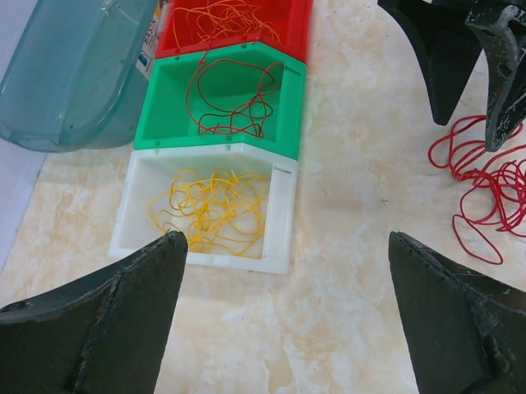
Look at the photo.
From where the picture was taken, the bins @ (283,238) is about 13.9 in away.
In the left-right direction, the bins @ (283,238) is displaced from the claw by 0.1 in left.
